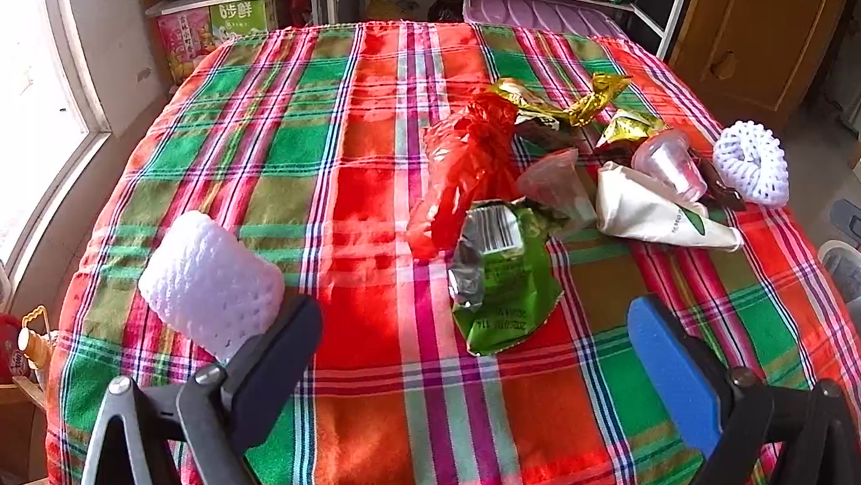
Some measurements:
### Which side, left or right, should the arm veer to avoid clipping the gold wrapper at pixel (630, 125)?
left

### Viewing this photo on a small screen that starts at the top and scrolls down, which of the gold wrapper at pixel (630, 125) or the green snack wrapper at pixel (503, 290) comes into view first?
the gold wrapper

